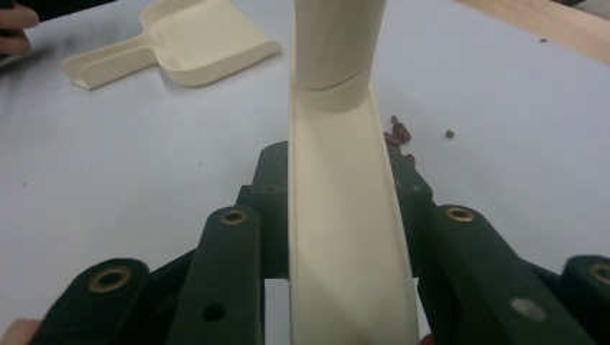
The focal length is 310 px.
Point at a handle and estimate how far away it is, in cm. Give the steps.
Pixel: (99, 66)
Edge pixels: (70, 77), (153, 49)
Span in the image = √((153 - 70)² + (77 - 49)²) = 88 px
Physical span ≈ 8.4 cm
Distance = focal length · physical span / span in the image = 310 · 8.4 / 88 = 29.6 cm
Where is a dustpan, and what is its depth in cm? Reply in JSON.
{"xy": [205, 42], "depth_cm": 31.9}
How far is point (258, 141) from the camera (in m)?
0.220
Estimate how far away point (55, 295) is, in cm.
16.6
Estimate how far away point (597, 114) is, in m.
0.198
